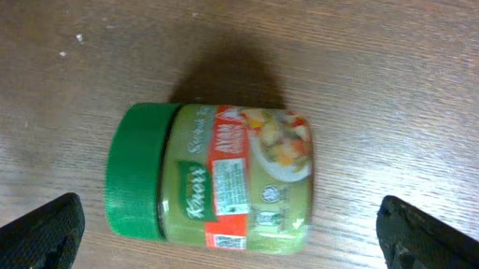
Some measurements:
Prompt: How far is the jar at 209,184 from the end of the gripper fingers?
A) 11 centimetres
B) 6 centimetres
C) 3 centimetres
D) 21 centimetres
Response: C) 3 centimetres

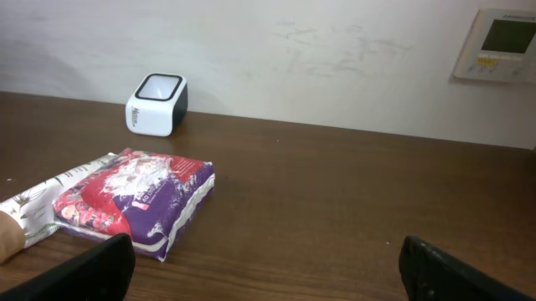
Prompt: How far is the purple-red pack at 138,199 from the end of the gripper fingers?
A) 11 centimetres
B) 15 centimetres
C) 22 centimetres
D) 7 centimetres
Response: C) 22 centimetres

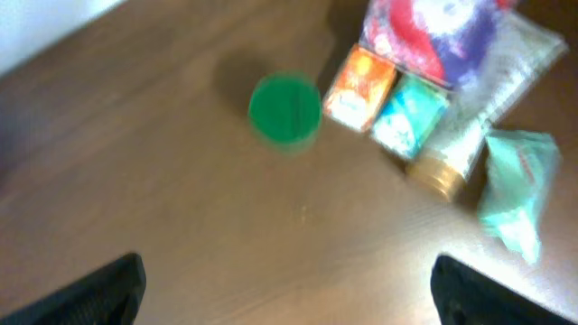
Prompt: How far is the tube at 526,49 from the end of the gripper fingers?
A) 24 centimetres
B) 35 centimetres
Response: B) 35 centimetres

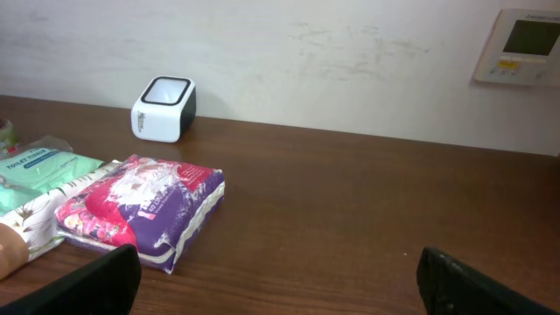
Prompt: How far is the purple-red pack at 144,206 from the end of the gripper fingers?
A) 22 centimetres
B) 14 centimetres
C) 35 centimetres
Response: A) 22 centimetres

